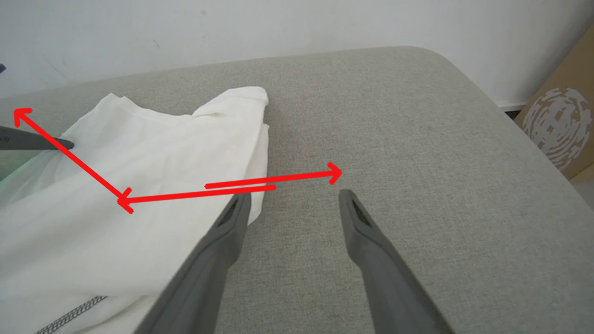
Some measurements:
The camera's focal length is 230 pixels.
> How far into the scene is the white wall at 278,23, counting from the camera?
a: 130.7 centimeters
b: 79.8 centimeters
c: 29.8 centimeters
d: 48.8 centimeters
d
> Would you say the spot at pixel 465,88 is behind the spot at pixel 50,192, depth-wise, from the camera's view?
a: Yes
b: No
a
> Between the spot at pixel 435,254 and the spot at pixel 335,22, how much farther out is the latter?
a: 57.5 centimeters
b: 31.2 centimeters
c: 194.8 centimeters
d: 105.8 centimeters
b
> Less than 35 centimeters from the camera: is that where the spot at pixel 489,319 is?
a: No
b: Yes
b
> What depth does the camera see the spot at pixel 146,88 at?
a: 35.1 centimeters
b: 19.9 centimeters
a
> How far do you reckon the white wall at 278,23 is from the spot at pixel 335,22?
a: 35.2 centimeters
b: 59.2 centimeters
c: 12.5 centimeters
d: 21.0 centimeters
c
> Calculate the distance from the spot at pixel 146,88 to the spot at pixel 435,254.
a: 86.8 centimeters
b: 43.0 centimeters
b
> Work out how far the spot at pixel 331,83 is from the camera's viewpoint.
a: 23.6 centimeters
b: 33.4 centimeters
b
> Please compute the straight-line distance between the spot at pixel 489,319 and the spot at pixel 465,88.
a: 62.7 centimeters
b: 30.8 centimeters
b
